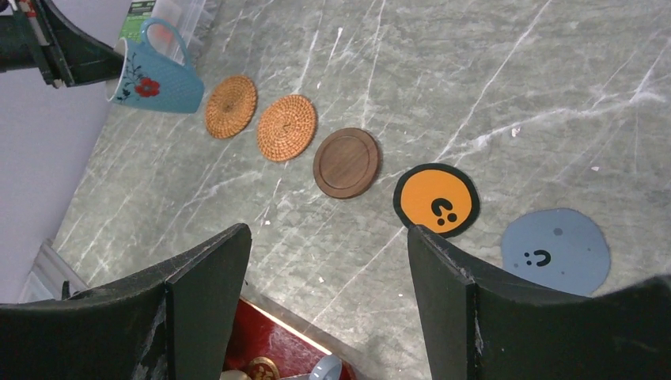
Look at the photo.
Prompt: How far must you still advance to be level with the tan coaster located at [287, 123]?
Response: Estimated 29.5 cm.

Prompt: What distance separates the small cup located at [159, 85] from the camera?
Response: Somewhere near 42.9 cm.

Prompt: sideways offset the tan coaster located at [287, 123] vs gripper
Response: 7.1 cm left, approximately.

